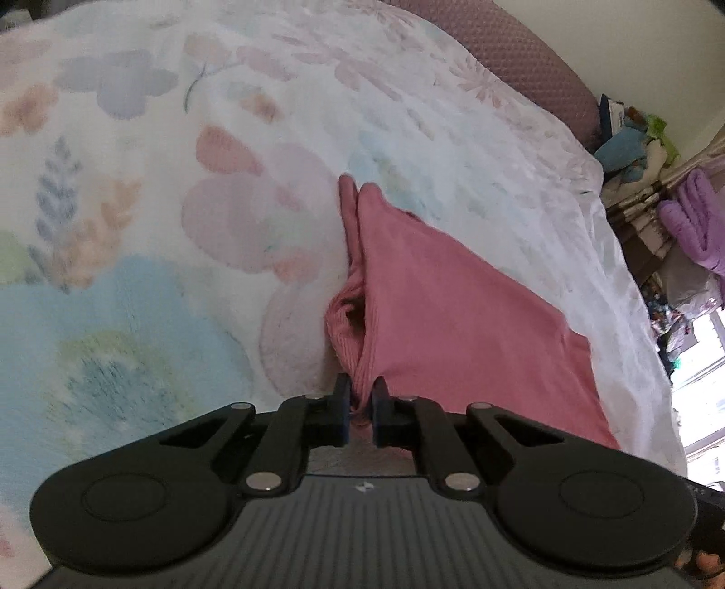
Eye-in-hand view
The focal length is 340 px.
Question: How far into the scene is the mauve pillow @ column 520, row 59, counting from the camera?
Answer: 53.0 inches

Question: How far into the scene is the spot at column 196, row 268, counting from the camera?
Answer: 8.0 inches

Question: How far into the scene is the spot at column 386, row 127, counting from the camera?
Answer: 19.7 inches

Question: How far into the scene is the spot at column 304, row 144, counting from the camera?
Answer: 13.7 inches

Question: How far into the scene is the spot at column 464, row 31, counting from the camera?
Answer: 51.3 inches

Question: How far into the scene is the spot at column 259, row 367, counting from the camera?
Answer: 7.7 inches

